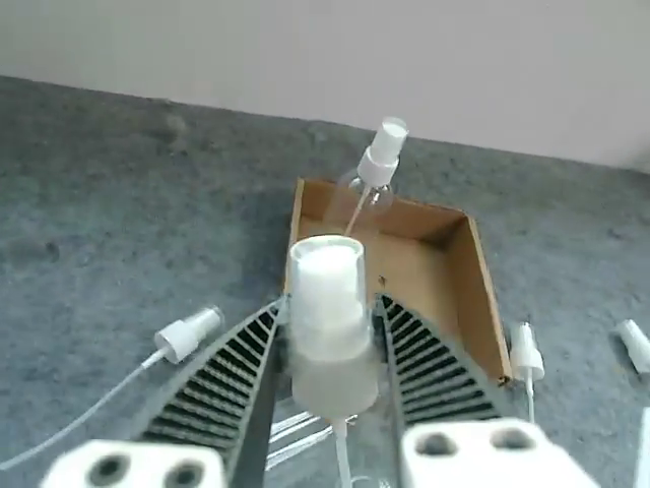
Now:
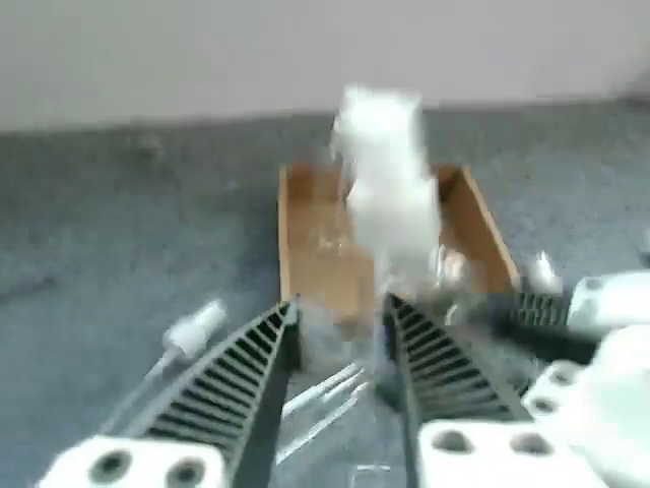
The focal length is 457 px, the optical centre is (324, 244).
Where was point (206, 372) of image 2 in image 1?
on the gripper
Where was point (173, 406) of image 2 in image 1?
on the gripper
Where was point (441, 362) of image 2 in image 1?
on the gripper
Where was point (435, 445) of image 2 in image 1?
on the gripper
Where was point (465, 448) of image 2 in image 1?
on the gripper
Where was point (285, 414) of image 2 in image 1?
hidden
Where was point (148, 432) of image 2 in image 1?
on the gripper
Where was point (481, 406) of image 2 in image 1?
on the gripper
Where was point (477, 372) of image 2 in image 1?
on the gripper
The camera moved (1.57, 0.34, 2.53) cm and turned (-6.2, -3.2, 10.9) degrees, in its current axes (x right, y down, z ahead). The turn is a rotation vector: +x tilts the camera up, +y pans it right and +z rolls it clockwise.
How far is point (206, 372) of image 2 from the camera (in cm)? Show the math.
Match in image 1: it moves with the camera, so can't triangulate
Estimated depth: about 10.0 cm
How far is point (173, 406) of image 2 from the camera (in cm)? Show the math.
Match in image 1: it moves with the camera, so can't triangulate
Estimated depth: about 9.1 cm
